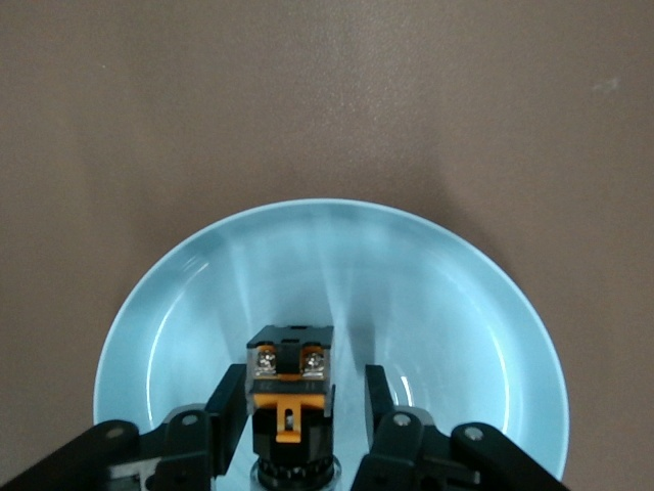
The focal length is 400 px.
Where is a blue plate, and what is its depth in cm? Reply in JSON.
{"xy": [416, 304], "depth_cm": 16.1}
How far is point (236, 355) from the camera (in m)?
0.17
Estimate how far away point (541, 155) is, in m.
0.15
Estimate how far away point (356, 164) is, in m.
0.16
